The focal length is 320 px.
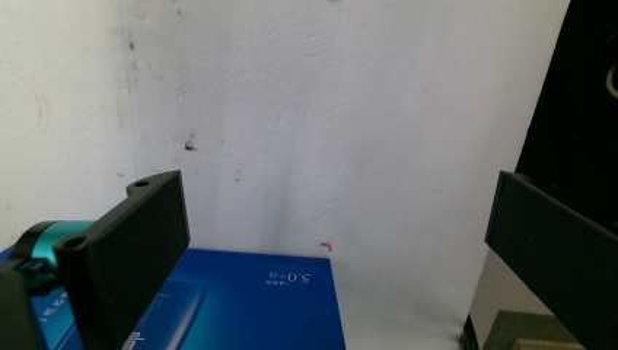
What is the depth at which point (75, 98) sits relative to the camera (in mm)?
216

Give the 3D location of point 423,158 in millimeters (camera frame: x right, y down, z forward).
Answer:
(89, -13, 247)

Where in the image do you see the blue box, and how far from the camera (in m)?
(248, 306), 0.206 m

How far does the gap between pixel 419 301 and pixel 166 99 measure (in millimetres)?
272

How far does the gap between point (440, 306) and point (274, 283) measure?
168 mm

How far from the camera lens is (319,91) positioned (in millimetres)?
225

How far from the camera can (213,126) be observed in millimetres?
228

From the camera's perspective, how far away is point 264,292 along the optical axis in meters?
0.221

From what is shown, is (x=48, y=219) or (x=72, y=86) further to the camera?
(x=48, y=219)

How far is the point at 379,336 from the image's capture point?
0.303 meters

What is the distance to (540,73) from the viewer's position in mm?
231

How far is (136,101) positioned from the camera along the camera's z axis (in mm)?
219

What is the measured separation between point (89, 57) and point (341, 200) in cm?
20.3

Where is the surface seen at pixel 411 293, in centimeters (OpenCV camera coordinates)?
(9.4, 10.9, 28.9)

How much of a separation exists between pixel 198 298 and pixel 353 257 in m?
0.128

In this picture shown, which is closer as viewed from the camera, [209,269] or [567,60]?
[209,269]

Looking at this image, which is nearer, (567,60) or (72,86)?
(72,86)

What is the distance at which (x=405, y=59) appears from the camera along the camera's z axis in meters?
0.222
